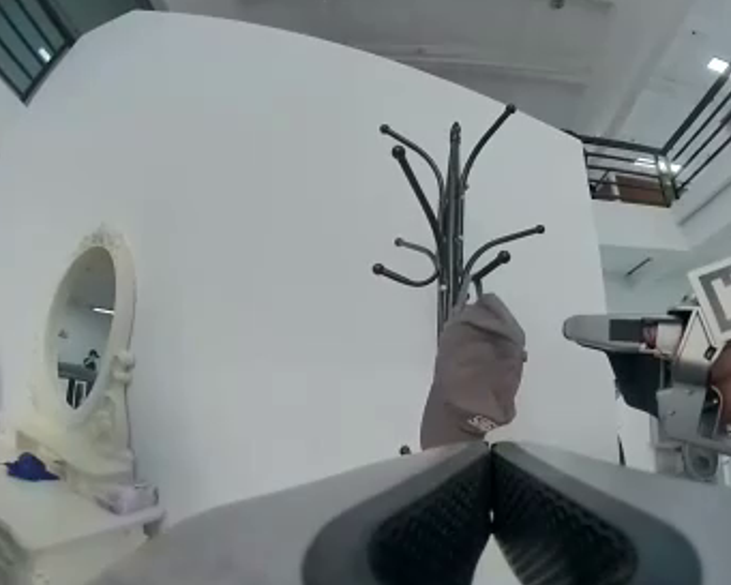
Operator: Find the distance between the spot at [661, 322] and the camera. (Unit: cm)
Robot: approx. 19.7 centimetres
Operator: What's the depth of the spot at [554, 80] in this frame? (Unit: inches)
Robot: approx. 152.7 inches
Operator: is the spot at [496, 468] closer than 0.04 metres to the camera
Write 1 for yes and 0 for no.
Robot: 0
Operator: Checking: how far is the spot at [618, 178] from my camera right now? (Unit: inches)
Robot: approx. 97.3 inches
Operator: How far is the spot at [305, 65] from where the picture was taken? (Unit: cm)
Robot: approx. 130.6 centimetres
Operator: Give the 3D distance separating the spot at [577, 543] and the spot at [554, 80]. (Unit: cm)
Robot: approx. 583.7 centimetres
